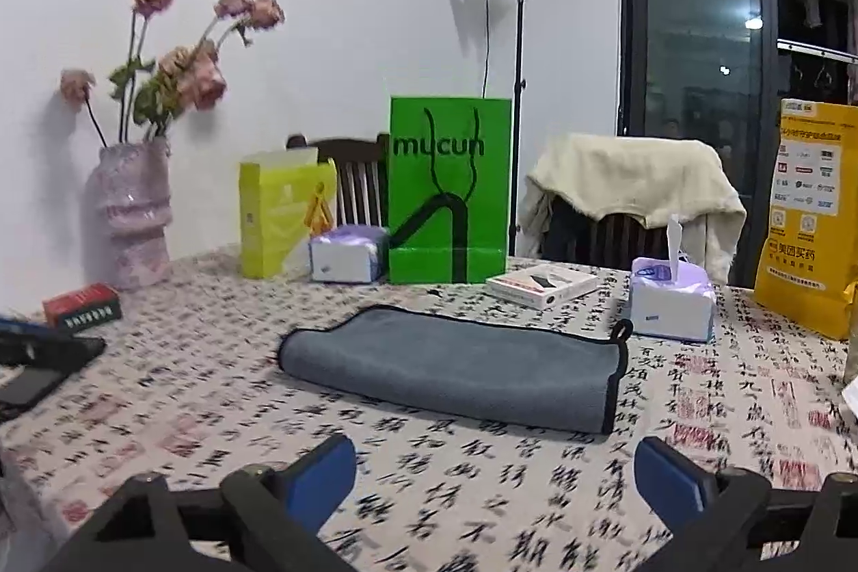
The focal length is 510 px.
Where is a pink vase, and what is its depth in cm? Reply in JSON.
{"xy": [132, 174], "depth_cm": 60.7}
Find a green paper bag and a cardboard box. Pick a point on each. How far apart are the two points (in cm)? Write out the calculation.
Green paper bag: pixel (448, 146), depth ≈ 66.5 cm
Cardboard box: pixel (543, 284), depth ≈ 65.7 cm
Offset across the image ≈ 23.0 cm
Depth offset = 66.5 − 65.7 = 0.8 cm
Total distance = √(offset across the image² + depth offset²) = √(23.0² + 0.8²) = 23.0 cm
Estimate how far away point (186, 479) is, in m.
0.281
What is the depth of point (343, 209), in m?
1.292
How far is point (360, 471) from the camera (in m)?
0.314
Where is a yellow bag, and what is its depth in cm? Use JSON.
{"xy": [839, 155], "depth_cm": 51.0}
